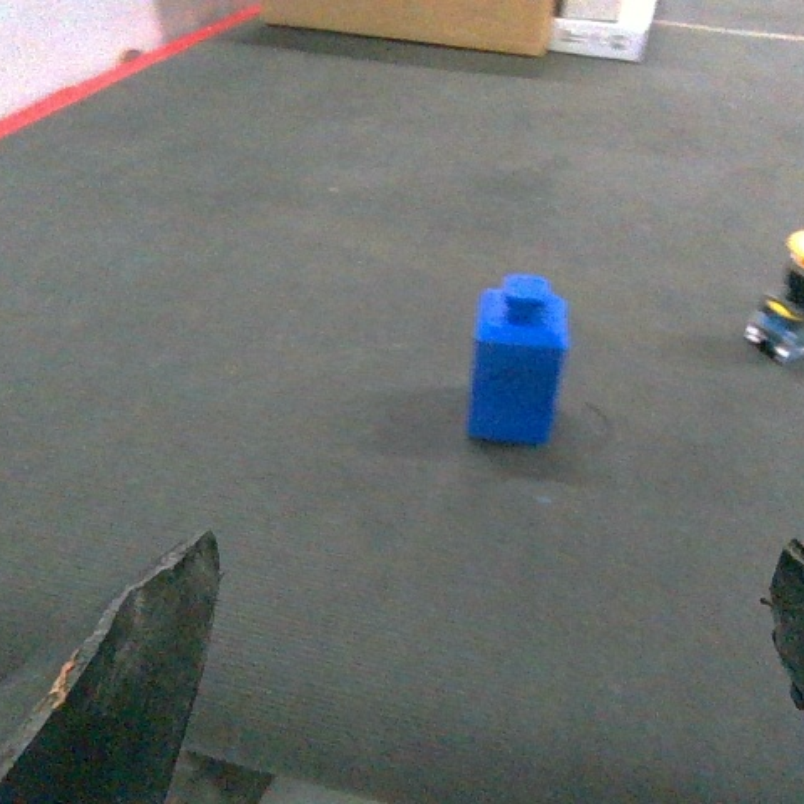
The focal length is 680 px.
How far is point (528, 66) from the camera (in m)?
0.98
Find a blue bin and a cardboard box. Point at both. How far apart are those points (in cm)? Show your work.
Blue bin: at (523, 322), depth ≈ 34.5 cm
Cardboard box: at (618, 41), depth ≈ 103.0 cm
Difference in the image plane ≈ 57.9 cm
Depth difference = 103.0 - 34.5 = 68.5 cm
Distance = sqrt(difference in the image plane^2 + depth difference^2) = sqrt(57.9^2 + 68.5^2) = 89.7 cm
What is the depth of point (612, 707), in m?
0.28
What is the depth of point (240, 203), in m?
0.61
